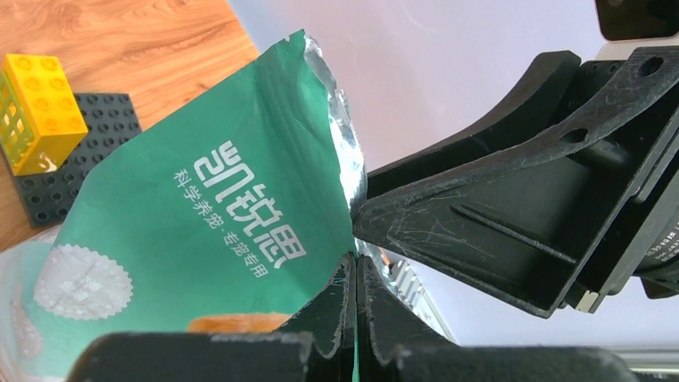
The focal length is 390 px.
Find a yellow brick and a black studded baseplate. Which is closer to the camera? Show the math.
Yellow brick: at (34, 71), depth ~ 28.9 cm
Black studded baseplate: at (49, 189), depth ~ 36.2 cm
Depths: 28.9 < 36.2
Closer: yellow brick
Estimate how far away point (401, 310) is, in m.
0.092
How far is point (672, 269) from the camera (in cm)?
16.0
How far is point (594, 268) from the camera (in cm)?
14.2
